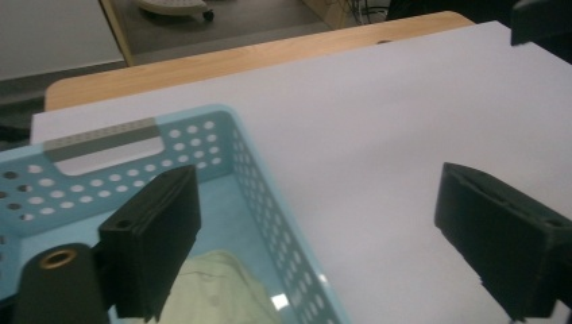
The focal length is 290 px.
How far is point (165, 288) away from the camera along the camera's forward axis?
0.232 feet

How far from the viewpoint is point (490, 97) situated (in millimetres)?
429

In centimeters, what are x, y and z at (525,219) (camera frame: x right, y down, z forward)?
(5.2, 1.2, 6.3)

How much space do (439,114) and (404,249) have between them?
216mm

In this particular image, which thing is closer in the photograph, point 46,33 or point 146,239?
point 146,239

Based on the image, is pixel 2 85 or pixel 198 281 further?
pixel 2 85

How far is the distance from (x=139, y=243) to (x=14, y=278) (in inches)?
10.21

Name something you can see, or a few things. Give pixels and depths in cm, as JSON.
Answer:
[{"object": "cloth", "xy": [216, 289], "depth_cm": 22.5}]

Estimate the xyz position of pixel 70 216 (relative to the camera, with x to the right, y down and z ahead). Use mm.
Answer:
(-193, 49, 260)

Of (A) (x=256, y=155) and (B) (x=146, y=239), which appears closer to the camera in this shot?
(B) (x=146, y=239)

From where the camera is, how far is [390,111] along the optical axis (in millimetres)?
394

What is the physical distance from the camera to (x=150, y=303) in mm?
64

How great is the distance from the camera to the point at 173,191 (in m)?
0.076

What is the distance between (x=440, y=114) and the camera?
0.398 m

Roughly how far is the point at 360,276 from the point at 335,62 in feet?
1.069

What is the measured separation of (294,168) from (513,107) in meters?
0.343

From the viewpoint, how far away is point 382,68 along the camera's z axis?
0.456 meters

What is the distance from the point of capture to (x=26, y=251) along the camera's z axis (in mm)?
244
